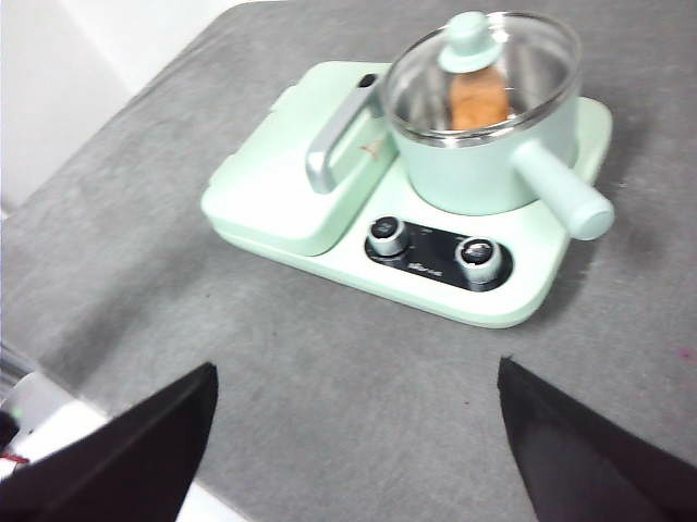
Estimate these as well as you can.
Question: If I stand where the camera is, which way do I move my hand to go from the lid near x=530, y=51 to the knob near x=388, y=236, right or left?
Answer: left

Question: Going by the picture, should the lid be shifted right or left to make it more off-centre?
Answer: right

